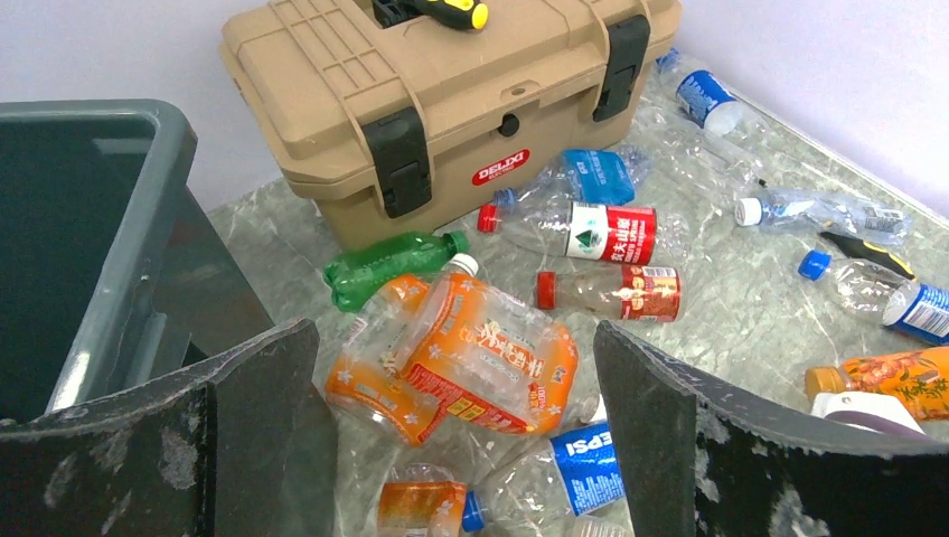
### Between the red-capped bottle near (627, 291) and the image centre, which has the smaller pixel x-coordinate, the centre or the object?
the centre

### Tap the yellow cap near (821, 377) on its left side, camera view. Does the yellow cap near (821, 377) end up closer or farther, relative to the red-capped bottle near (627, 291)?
farther

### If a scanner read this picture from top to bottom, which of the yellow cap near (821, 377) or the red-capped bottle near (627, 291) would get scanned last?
the yellow cap

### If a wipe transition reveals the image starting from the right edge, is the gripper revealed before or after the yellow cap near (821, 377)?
after

